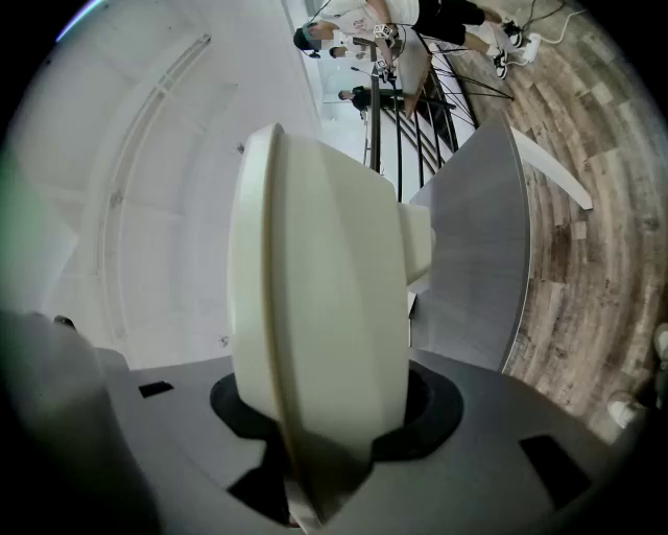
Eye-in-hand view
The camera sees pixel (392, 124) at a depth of 252 centimeters.
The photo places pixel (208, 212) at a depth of 238 centimeters.
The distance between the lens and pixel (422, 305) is 73 centimeters.
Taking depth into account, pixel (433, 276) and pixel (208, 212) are 347 centimeters apart.
